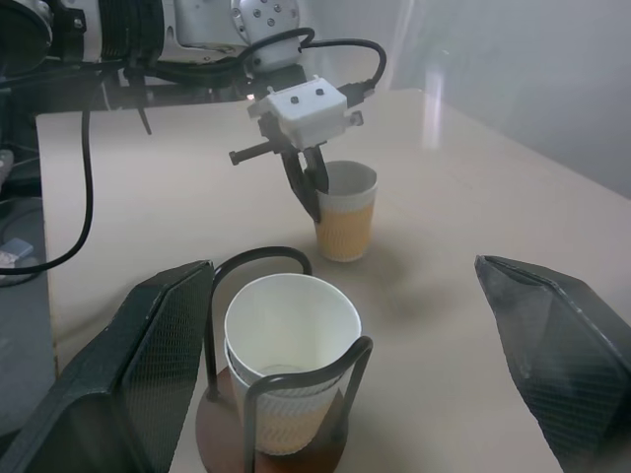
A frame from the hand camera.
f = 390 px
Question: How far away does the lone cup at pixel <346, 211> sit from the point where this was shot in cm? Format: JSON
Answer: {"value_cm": 36.6}

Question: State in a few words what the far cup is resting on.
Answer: A pale tabletop

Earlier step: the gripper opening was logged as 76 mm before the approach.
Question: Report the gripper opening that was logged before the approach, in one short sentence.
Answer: The gripper opening was logged as 76 mm.

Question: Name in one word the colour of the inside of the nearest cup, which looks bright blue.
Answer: White

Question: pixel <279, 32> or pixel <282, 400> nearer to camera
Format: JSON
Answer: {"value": "pixel <282, 400>"}

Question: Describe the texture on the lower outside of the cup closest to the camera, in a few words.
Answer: Fine ridges or ribbing

